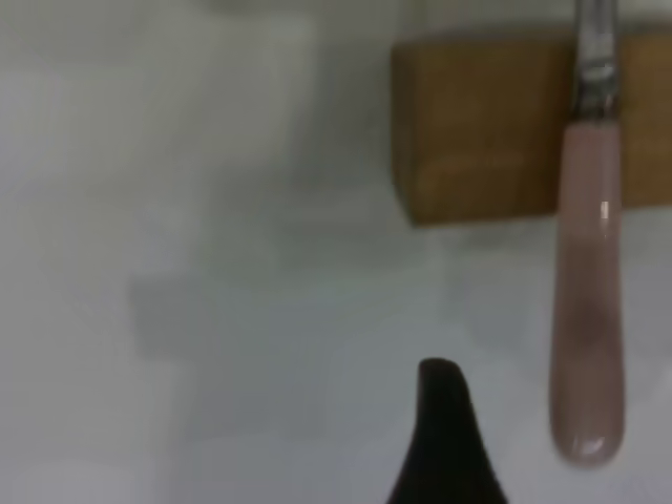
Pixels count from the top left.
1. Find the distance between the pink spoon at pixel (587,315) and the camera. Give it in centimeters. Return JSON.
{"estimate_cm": 11.4}
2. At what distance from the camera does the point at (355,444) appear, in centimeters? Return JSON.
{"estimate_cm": 17.7}
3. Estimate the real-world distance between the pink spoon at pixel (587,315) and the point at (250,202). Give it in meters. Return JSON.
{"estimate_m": 0.080}
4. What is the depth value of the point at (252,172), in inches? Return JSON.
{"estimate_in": 6.0}
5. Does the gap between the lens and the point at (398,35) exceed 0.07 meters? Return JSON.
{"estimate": true}
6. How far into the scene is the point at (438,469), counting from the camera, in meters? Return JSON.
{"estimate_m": 0.088}
